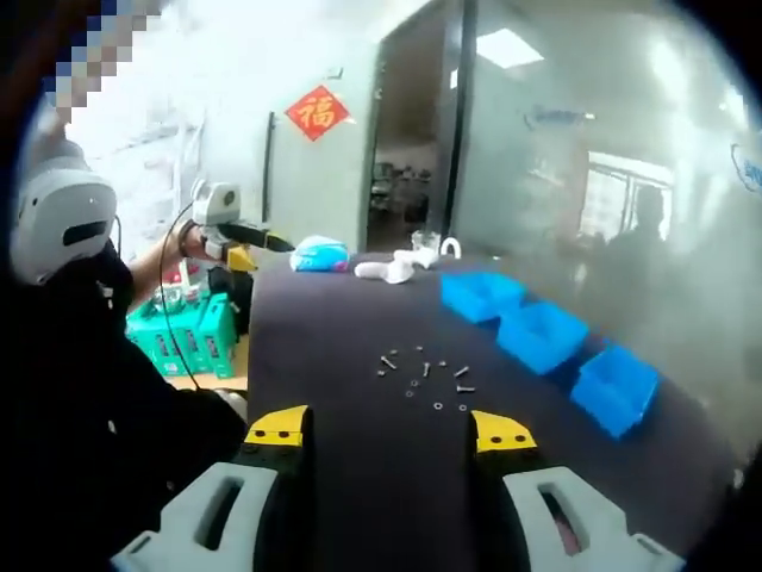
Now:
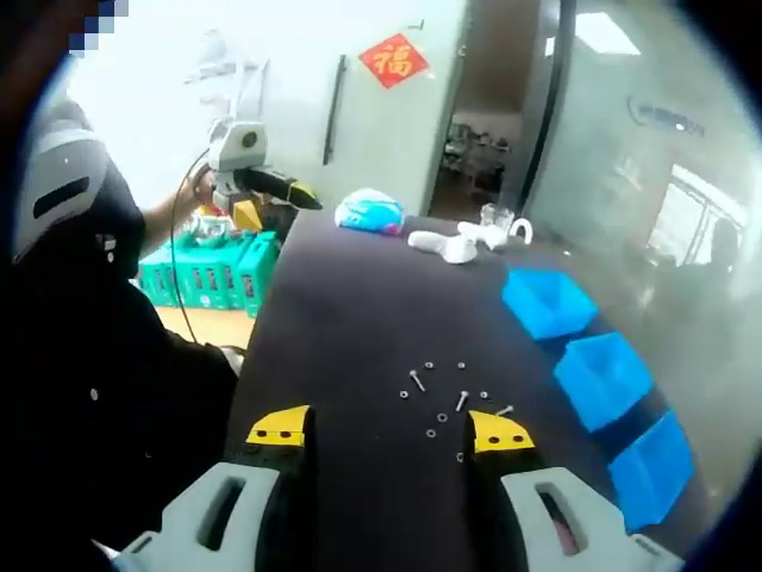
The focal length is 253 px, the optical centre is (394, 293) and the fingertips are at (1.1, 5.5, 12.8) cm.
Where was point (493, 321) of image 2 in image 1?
[437, 317]
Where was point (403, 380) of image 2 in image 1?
[376, 365]
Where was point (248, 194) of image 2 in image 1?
[235, 243]
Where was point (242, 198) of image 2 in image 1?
[233, 245]
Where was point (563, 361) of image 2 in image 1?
[502, 329]
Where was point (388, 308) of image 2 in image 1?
[353, 321]
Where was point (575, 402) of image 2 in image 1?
[522, 356]
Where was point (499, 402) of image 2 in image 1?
[455, 366]
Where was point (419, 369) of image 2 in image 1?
[387, 355]
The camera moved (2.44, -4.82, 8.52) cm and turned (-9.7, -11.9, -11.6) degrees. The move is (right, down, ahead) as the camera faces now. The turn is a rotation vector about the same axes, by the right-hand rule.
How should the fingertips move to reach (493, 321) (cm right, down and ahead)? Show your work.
In image 1: (437, 317)
Lens distortion: small
With the camera's turn undone = (437, 317) rotated by (9.7, 11.9, 11.6) degrees = (492, 288)
Disparity in y = 288 − 321 = -33 px
Pixels from centre = 288 − 293 = -5 px
Depth = (focal length × move down − pixels from centre × move ahead) / disparity = (253 × (-4.82) − (-5) × 8.52) / (-33) = (-1219.46 − (-42.6)) / (-33) = -1176.86 / (-33) = 35.7 cm
Right of the camera ≈ 14.8 cm
Down from the camera ≈ 4.1 cm
Offset = (right, down, depth) − fingertips = (14.8, 4.1, 35.7) − (1.1, 5.5, 12.8) = (13.7, -1.4, 22.9) cm
Is that point where the fingertips would close? no
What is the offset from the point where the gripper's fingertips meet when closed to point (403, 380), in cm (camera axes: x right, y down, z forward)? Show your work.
In image 1: (376, 365)
Lens distortion: small
With the camera's turn undone = (376, 365) rotated by (9.7, 11.9, 11.6) degrees = (419, 321)
Disparity in y = 321 − 380 = -59 px
Pixels from centre = 321 − 293 = 28 px
Depth = (focal length × move down − pixels from centre × move ahead) / disparity = (253 × (-4.82) − 28 × 8.52) / (-59) = (-1219.46 − 238.56) / (-59) = -1458.02 / (-59) = 24.7 cm
Right of the camera ≈ 0.8 cm
Down from the camera ≈ 8.9 cm
Offset = (right, down, depth) − fingertips = (0.8, 8.9, 24.7) − (1.1, 5.5, 12.8) = (-0.3, 3.4, 11.9) cm
Is that point where the fingertips would close? no
